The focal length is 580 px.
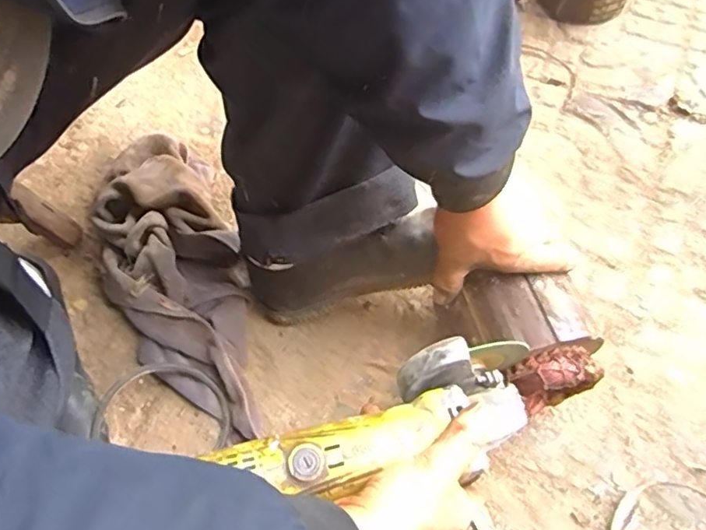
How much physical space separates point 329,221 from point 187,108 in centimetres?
37.2

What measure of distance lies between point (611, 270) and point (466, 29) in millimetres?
438

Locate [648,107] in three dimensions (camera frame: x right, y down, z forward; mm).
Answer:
(377, -202, 766)

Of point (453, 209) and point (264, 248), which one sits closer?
point (453, 209)

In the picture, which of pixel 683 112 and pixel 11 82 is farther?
pixel 683 112

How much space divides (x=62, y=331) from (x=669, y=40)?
2.781 feet

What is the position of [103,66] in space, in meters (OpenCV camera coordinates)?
(-0.192, -0.152, 0.431)

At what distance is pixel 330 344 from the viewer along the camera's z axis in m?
0.619

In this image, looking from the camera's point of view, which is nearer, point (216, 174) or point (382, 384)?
point (382, 384)

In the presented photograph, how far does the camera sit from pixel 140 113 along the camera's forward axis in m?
0.758

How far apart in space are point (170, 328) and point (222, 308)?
0.058 m

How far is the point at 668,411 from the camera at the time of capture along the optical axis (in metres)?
0.585

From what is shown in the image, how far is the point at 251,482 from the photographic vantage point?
1.029 feet

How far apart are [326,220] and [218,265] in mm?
200

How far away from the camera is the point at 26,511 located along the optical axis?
0.699ft

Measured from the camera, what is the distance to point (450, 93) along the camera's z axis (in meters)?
0.338

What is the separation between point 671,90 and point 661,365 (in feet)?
1.259

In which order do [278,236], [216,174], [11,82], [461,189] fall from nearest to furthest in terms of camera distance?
[11,82]
[461,189]
[278,236]
[216,174]

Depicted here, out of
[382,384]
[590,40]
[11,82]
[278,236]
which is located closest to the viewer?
[11,82]

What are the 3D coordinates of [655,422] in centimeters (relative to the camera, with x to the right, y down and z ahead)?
(29.3, 15.3, 58.1)

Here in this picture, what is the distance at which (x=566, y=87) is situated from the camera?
78.1cm

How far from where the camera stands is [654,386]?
1.959 feet

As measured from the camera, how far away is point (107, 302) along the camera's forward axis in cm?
63.1
